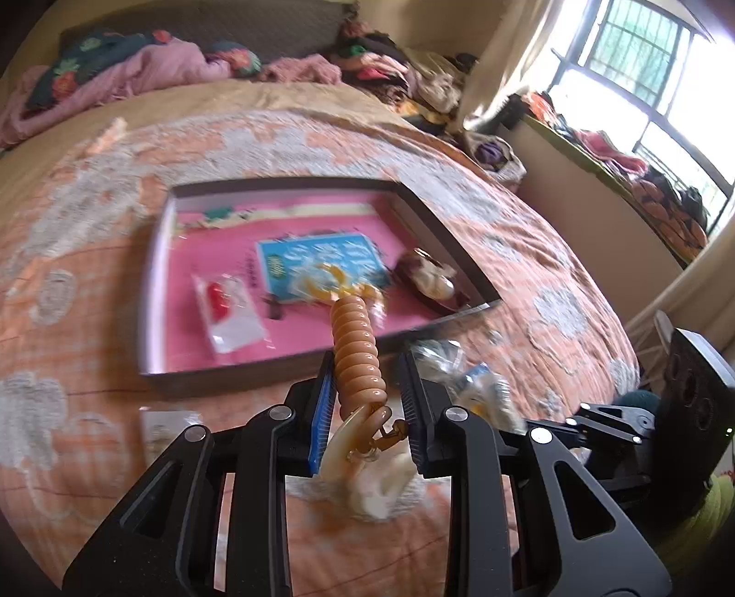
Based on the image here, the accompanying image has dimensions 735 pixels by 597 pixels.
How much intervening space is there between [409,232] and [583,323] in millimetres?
315

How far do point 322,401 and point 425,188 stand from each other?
45.6cm

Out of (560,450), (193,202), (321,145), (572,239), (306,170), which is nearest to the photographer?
(560,450)

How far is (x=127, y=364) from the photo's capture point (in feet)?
0.49

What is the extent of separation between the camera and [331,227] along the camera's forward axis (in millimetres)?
315

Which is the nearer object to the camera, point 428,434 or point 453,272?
point 428,434

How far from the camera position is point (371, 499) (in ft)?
0.41

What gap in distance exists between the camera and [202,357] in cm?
17.5

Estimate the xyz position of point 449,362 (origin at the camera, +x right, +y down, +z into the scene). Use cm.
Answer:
(6.6, 5.1, 21.6)

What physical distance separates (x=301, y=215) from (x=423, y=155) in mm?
431

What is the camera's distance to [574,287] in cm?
41.1

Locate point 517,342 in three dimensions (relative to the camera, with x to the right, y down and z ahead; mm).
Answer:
(164, 48, 277)

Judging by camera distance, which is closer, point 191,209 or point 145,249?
point 145,249

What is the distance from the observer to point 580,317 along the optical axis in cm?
35.9

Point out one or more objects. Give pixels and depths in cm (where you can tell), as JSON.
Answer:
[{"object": "orange ribbed hair clip", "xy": [356, 349], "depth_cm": 10.8}, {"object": "pink-lined tray", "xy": [156, 294], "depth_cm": 17.6}, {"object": "bedspread", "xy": [91, 321]}]

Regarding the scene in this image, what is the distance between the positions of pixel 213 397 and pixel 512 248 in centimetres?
44.3

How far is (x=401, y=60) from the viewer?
127.5 cm

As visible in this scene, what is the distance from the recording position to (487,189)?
0.55 metres
